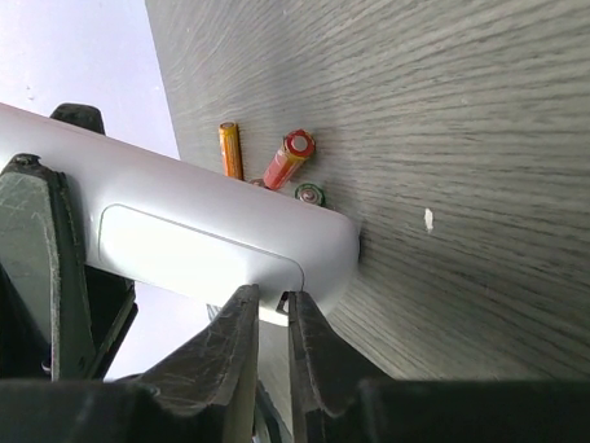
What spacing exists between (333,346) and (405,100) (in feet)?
0.183

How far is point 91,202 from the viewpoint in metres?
0.140

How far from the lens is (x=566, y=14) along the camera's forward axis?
0.070m

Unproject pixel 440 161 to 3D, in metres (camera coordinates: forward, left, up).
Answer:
(0.105, -0.030, 0.012)

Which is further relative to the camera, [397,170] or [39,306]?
[39,306]

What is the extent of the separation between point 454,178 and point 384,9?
0.134 ft

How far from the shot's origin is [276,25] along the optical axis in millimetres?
183

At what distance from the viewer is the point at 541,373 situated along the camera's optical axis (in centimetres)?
9.0

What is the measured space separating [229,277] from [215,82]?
19.8 centimetres

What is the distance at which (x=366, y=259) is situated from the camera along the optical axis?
6.07 inches

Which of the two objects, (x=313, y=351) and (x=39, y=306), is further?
(x=39, y=306)

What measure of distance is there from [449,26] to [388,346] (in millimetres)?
94

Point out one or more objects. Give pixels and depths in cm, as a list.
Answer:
- back cover (176,250): 14.6 cm

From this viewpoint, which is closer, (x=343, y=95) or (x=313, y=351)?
(x=313, y=351)

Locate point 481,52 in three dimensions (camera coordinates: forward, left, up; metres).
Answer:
(0.087, -0.032, 0.028)

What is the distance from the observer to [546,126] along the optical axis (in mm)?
77

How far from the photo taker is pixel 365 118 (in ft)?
0.436

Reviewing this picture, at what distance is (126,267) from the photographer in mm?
151
